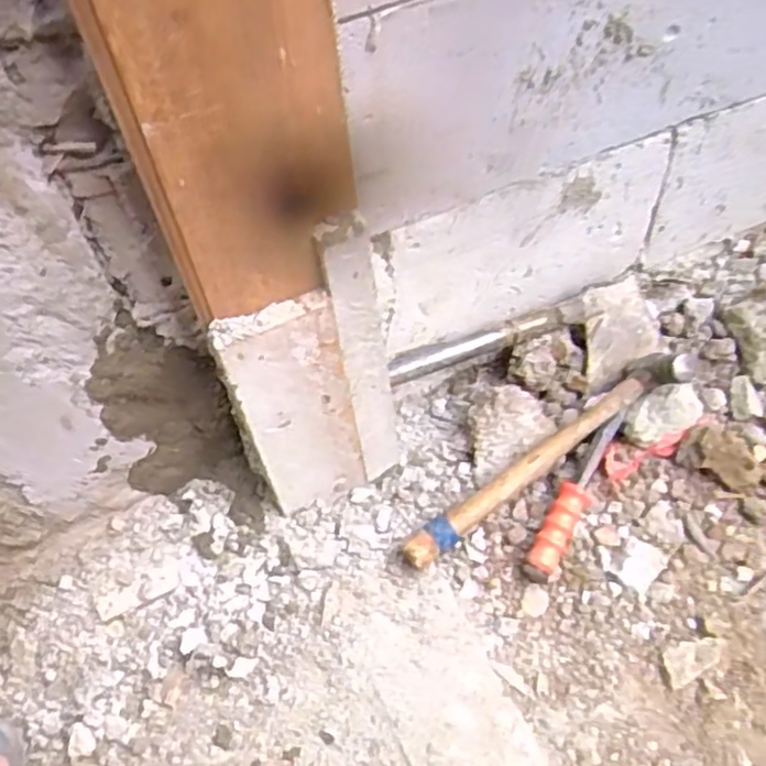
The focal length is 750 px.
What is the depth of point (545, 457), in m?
0.70
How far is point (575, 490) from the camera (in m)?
0.73
